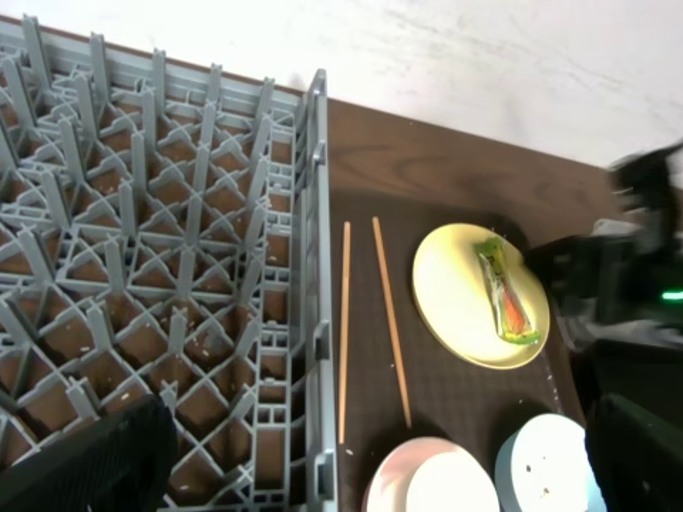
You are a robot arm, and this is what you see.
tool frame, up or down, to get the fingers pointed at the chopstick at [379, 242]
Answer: Down.
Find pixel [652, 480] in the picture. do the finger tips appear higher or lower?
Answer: Higher.
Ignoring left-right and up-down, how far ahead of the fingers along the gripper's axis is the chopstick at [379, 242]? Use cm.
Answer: About 41.8 centimeters.
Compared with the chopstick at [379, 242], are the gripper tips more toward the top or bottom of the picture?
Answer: Bottom.
